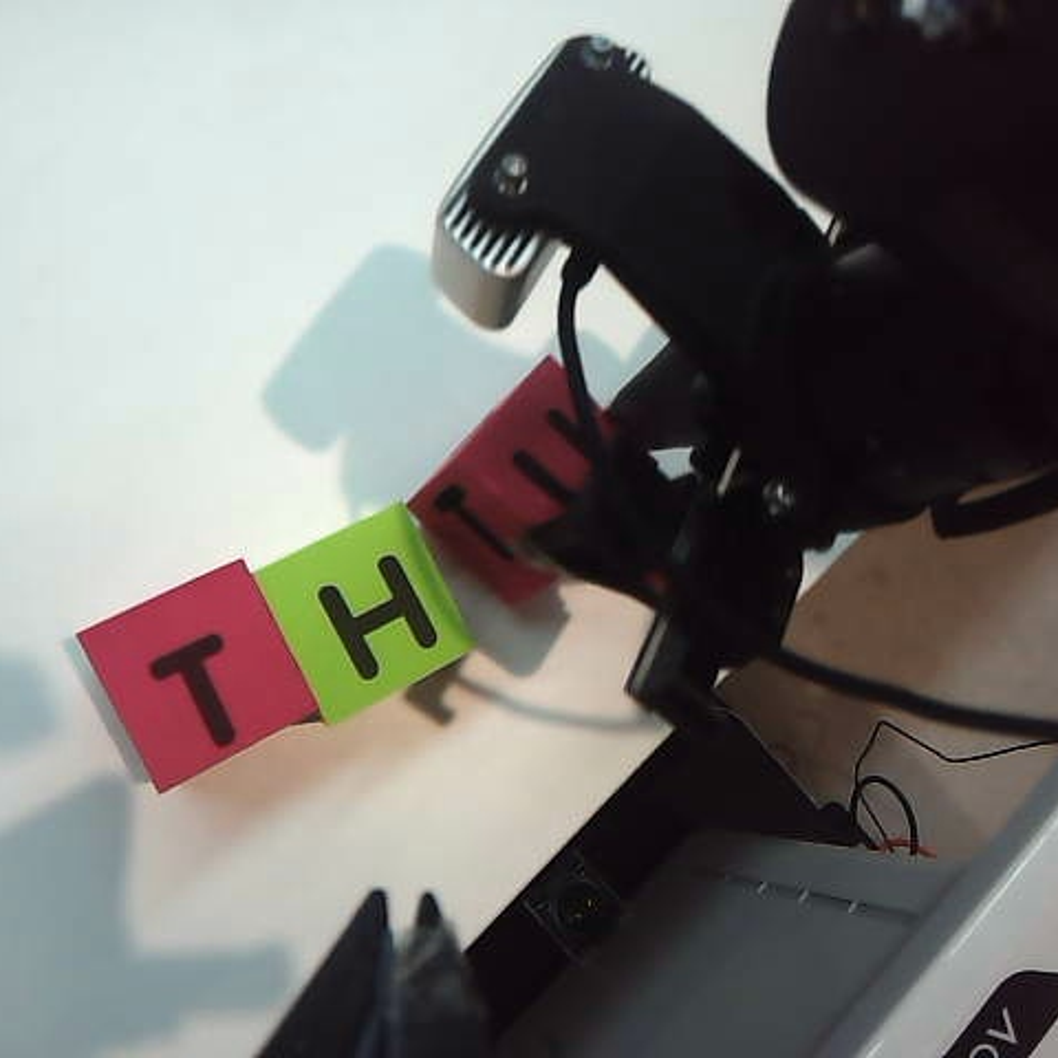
Input: Planning a pinch grasp: is the green block narrower than the 8 cm finger gap?
A) Yes
B) No
Output: A) Yes
